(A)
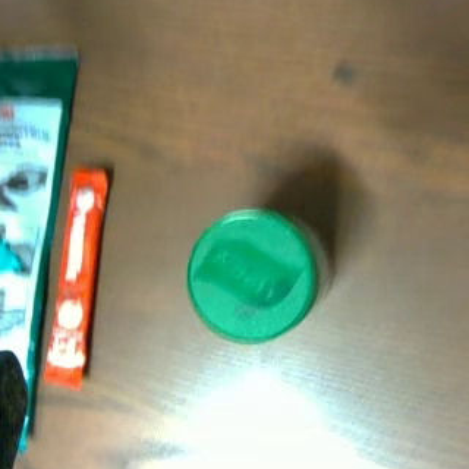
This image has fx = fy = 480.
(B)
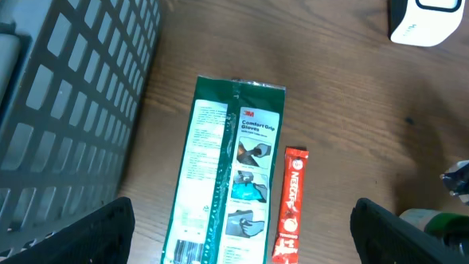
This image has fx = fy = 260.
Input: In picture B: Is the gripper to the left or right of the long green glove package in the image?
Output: Right
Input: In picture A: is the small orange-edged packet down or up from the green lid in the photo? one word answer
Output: Down
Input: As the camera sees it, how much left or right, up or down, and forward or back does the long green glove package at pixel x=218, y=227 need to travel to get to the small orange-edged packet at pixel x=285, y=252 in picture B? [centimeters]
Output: Right by 8.9 cm, down by 3.6 cm and forward by 0.2 cm
